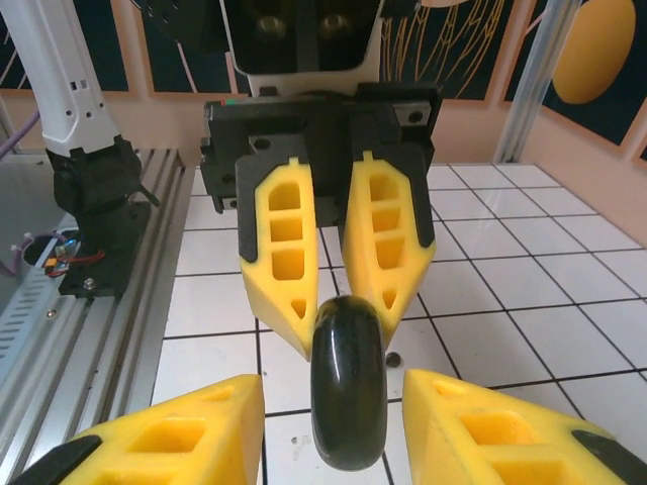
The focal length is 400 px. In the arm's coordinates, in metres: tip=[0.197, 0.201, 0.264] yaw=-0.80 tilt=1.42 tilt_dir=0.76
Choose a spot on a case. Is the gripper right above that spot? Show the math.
Case: pixel (349, 389)
Spot straight below the gripper: (332, 393)
Error right in the image ≈ 0.004 m
Error up in the image ≈ 0.001 m
Image right, in the arm's axes = (cos(yaw), sin(yaw)) = (cos(-0.80), sin(-0.80)) = (0.697, -0.717)
Image up, in the arm's axes = (-sin(yaw), cos(yaw)) = (0.717, 0.697)
Move = error right × image right + error up × image up = 0.004 × (0.697, -0.717) + 0.001 × (0.717, 0.697) = (0.004, -0.002) m
Goal = tip + move = (0.197, 0.201) + (0.004, -0.002) = (0.201, 0.199) m
Distance to move = √(0.004² + (-0.002)²) = 0.004 m
Lined up (within 0.02 m)? 0.004 < 0.02, so yes
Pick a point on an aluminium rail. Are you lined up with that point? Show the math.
Aluminium rail: pixel (71, 333)
Spot straight below the gripper: (332, 393)
Error right in the image ≈ -0.242 m
Error up in the image ≈ 0.229 m
Image right, in the arm's axes = (cos(yaw), sin(yaw)) = (cos(-0.80), sin(-0.80)) = (0.697, -0.717)
Image up, in the arm's axes = (-sin(yaw), cos(yaw)) = (0.717, 0.697)
Move = error right × image right + error up × image up = -0.242 × (0.697, -0.717) + 0.229 × (0.717, 0.697) = (-0.004, 0.333) m
Goal = tip + move = (0.197, 0.201) + (-0.004, 0.333) = (0.193, 0.534) m
Distance to move = √((-0.004)² + 0.333²) = 0.333 m
Lined up (within 0.02 m)? 0.333 ≥ 0.02, so no
